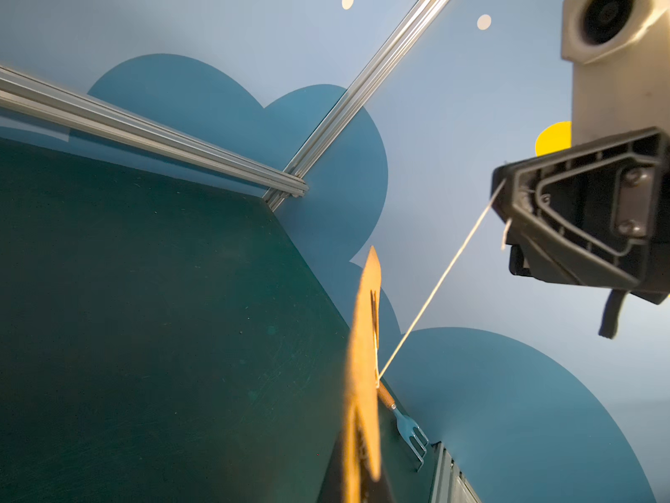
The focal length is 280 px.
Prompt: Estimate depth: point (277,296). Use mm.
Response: Roughly 523 mm from the viewpoint.

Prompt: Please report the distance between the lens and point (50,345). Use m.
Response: Around 0.256 m.

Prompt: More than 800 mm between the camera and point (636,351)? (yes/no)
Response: no

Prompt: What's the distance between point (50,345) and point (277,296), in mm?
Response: Best guess: 302 mm.

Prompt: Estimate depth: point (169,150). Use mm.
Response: Around 457 mm.

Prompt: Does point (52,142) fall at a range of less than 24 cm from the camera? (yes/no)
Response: no

